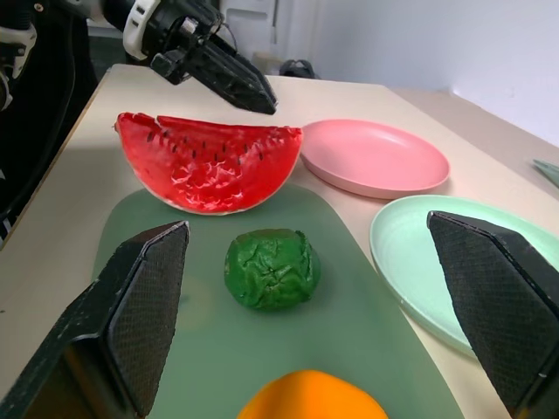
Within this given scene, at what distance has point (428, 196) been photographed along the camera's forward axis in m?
0.362

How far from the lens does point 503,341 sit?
0.229 ft

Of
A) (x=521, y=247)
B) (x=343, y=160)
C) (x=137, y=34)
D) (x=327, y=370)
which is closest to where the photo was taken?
(x=521, y=247)

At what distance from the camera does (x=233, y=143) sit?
30.1cm

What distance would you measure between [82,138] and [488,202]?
0.492 meters

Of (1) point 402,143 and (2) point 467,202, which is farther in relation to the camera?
(1) point 402,143

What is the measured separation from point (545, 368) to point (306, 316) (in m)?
0.180

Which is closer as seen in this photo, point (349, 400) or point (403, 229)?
point (349, 400)

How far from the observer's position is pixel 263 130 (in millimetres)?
306

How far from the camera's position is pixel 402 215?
13.52 inches

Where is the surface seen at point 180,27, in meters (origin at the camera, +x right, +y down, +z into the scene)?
(-0.070, -0.135, 0.254)

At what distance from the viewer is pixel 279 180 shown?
1.041 feet

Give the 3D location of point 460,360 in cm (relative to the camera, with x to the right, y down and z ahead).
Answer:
(12.0, 9.8, 22.1)

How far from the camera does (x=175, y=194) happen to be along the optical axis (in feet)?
0.996

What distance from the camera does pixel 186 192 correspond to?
0.998 feet

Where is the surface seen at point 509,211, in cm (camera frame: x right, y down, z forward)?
(26.5, 0.3, 38.5)

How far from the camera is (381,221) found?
0.326m

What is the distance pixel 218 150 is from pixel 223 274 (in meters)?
0.109

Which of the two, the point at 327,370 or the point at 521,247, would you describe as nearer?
the point at 521,247

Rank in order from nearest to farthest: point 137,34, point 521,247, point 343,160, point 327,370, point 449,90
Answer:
1. point 521,247
2. point 327,370
3. point 137,34
4. point 343,160
5. point 449,90

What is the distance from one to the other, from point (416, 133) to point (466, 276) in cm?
54.0

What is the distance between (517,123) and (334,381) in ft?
2.419

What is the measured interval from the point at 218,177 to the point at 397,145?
12.13 inches
